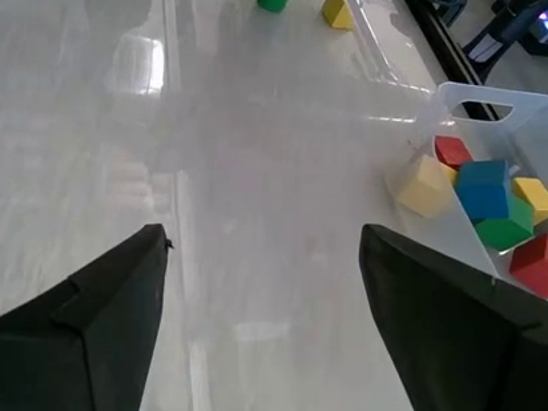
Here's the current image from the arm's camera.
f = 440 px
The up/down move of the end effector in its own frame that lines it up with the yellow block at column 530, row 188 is 3 in down.
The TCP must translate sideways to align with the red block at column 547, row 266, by 9 in to the right.
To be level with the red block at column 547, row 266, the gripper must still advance 6 in.
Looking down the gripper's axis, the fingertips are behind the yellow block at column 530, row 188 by 9 in.
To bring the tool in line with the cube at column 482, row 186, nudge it right.
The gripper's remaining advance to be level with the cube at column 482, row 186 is 7 in.
